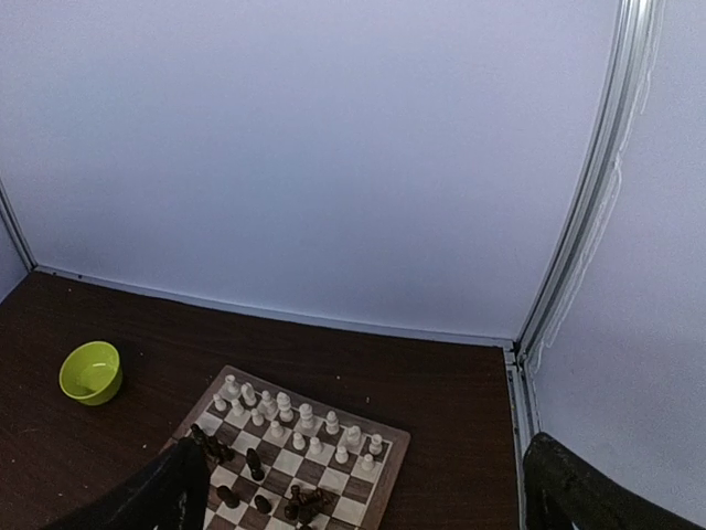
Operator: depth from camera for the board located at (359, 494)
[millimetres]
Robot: 383 mm.
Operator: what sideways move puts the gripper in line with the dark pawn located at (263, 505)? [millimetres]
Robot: 110 mm to the left.
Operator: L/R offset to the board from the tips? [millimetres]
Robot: 2 mm to the left.
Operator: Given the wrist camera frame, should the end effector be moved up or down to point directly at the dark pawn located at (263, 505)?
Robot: Down.
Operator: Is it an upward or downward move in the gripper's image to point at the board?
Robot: Down.
